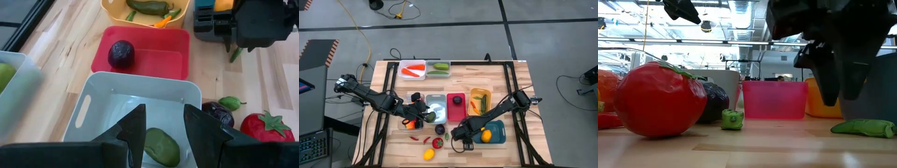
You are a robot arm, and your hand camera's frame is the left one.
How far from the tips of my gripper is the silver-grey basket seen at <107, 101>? 23.4 centimetres
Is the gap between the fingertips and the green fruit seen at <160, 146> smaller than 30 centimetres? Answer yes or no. yes
